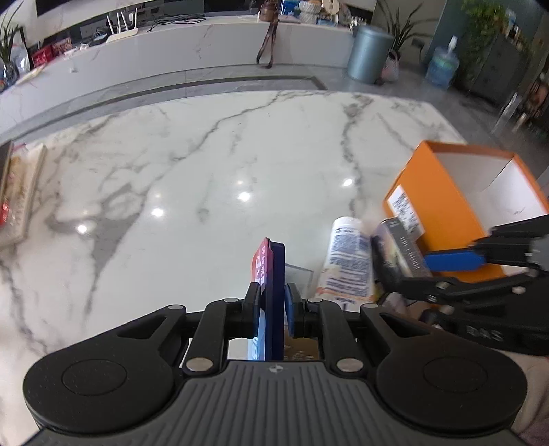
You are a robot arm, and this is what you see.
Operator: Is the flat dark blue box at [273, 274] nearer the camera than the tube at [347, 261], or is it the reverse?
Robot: The flat dark blue box
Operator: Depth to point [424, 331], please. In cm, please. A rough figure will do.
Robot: 7 centimeters
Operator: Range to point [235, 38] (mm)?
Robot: 1242 millimeters
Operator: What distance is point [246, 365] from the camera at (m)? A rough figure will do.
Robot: 0.06 meters
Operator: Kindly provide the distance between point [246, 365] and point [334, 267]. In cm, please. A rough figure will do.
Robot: 19 centimeters
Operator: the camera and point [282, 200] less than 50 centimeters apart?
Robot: Yes
